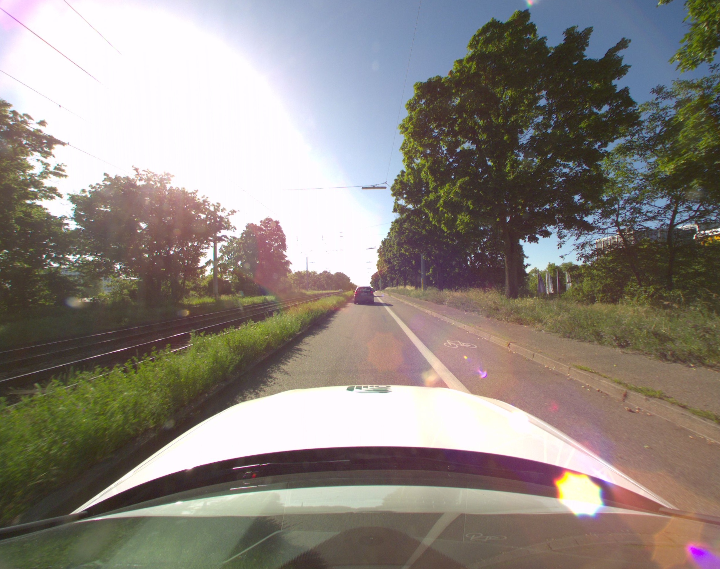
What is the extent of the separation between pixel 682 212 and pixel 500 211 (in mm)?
8947

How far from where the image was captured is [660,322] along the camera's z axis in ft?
18.2

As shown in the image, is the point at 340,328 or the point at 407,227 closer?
the point at 340,328

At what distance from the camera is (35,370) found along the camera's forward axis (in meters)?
5.22

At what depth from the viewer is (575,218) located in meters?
11.5

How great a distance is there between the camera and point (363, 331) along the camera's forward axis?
8.87m

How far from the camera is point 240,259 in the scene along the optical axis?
44.6m

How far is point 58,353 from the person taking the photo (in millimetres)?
6495

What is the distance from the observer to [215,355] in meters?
3.98

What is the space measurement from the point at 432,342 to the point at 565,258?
37.9 ft

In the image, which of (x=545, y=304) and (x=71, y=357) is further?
(x=545, y=304)

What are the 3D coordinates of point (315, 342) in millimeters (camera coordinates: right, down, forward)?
(-1341, 1593, 7284)

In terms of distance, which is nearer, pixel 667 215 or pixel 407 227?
pixel 667 215

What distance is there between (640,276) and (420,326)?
10785mm

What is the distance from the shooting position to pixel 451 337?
7837 mm

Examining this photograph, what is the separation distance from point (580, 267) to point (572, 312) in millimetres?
6730

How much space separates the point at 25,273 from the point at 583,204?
3838 cm

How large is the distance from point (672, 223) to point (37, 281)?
4070 cm

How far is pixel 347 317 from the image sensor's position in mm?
12979

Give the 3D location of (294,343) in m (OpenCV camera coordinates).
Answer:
(-1.89, 1.59, 7.17)

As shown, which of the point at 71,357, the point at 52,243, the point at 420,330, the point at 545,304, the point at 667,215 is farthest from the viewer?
the point at 52,243

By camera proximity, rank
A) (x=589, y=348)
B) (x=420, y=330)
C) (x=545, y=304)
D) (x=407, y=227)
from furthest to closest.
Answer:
(x=407, y=227) > (x=545, y=304) > (x=420, y=330) > (x=589, y=348)

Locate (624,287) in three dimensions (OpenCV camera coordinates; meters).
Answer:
(12.95, 0.20, 13.47)
